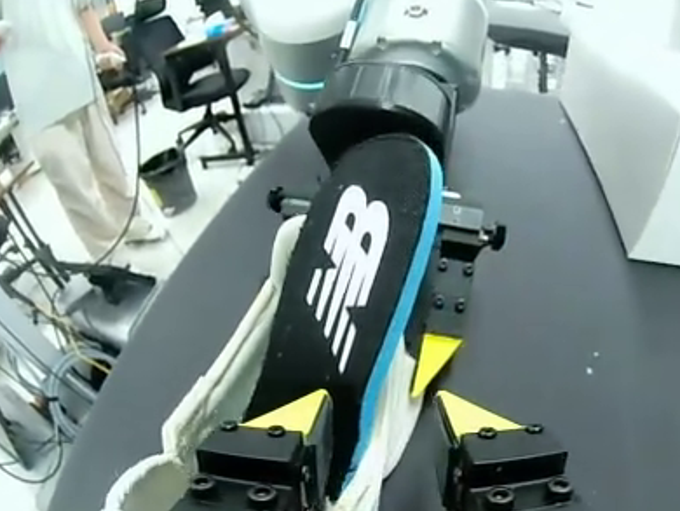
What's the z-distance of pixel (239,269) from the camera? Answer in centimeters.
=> 31.1 cm
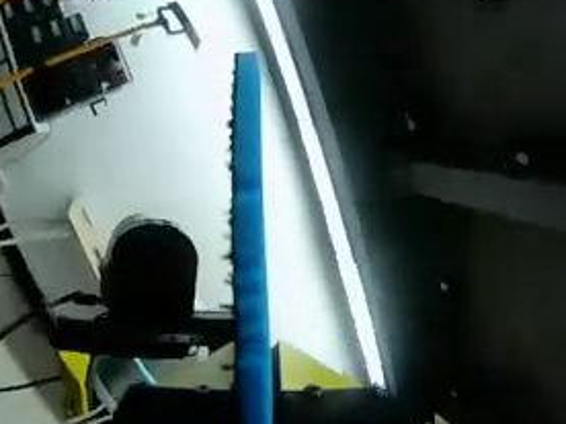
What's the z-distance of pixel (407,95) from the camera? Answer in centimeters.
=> 326.0 cm
